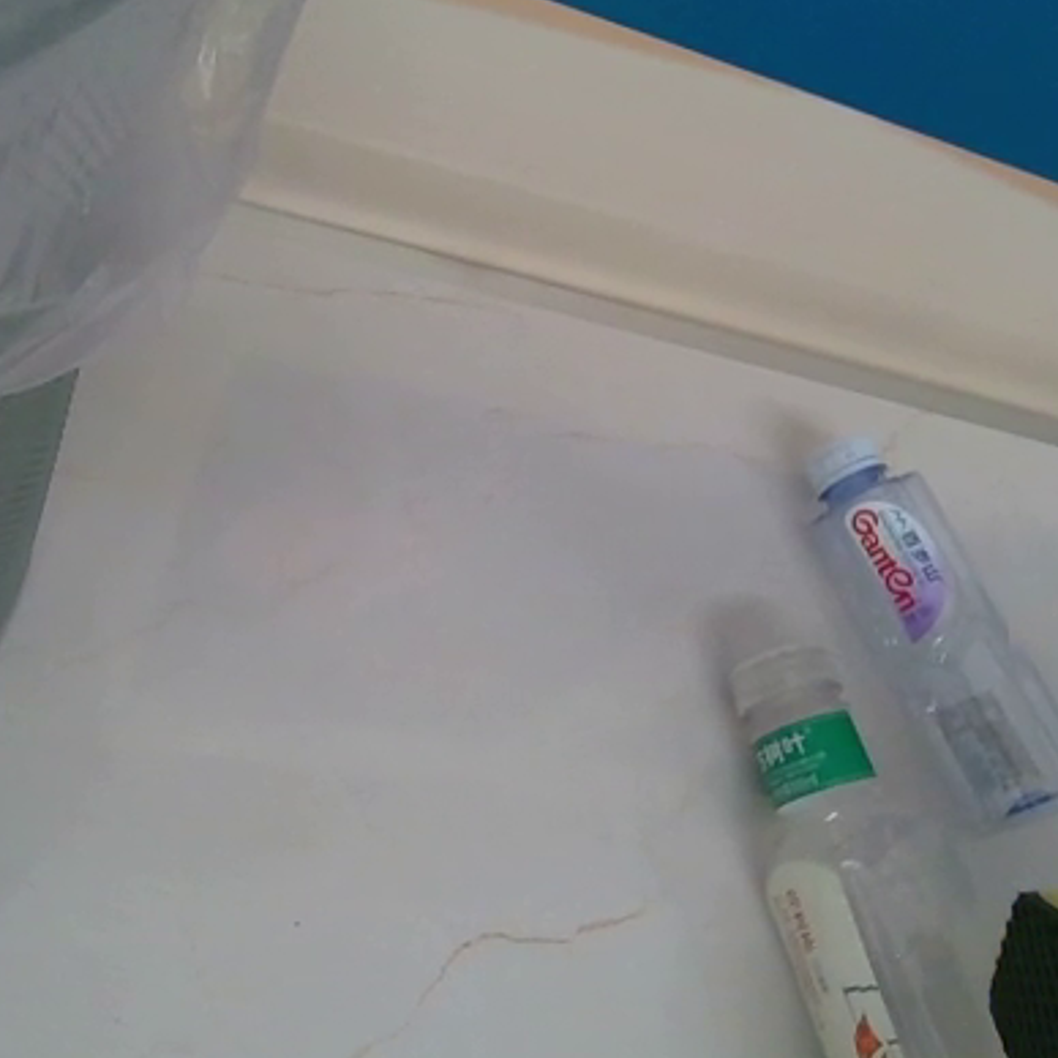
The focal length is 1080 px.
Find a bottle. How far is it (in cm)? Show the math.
Pixel: (1007, 753)
Edge pixels: (834, 449), (1041, 814)
Apparent size = √((1041 - 834)² + (814 - 449)²) = 420 px
Real size ≈ 17.6 cm
Distance from the camera = focal length × real size / apparent size = 1080 × 17.6 / 420 = 45.3 cm
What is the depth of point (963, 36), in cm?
42.5
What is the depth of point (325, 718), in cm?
38.3
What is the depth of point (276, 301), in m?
0.46
